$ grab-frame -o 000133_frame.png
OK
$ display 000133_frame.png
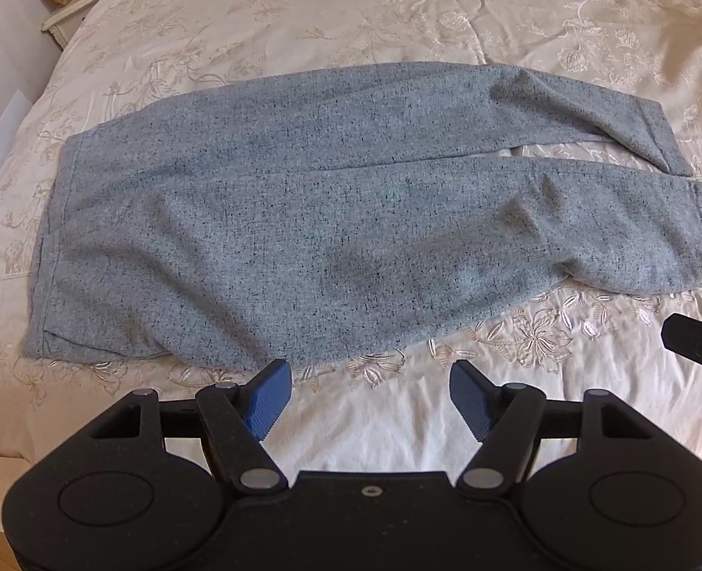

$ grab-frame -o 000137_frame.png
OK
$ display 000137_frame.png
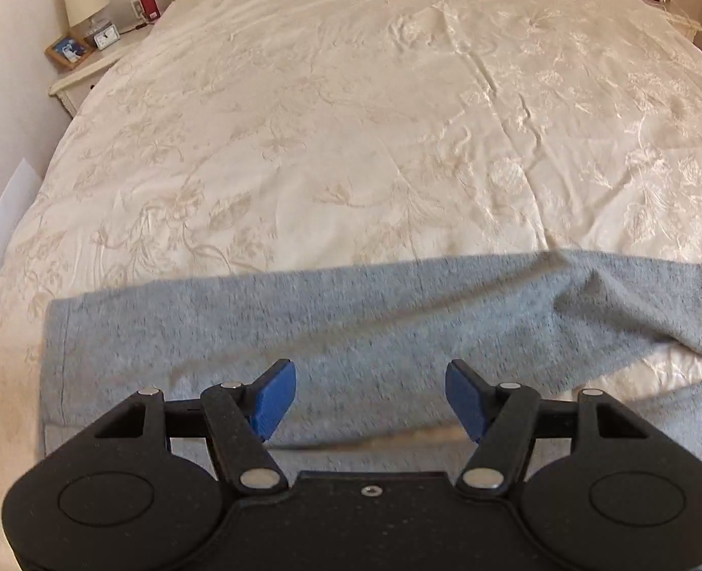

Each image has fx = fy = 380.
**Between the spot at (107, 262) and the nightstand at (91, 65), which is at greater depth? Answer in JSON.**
{"result": "nightstand at (91, 65)"}

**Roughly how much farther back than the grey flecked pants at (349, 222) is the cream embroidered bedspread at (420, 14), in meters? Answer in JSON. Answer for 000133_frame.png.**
{"result_m": 0.120}

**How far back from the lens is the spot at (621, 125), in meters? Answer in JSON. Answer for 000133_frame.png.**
{"result_m": 0.358}

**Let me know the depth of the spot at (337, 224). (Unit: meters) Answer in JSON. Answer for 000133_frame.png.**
{"result_m": 0.342}

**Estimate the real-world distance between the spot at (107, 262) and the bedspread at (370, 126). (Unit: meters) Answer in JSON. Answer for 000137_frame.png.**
{"result_m": 0.402}

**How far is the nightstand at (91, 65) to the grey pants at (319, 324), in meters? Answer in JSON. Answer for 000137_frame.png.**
{"result_m": 1.570}

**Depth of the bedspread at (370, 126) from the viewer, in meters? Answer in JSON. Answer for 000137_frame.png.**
{"result_m": 0.488}

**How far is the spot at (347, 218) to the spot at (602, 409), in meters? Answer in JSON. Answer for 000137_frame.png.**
{"result_m": 0.356}

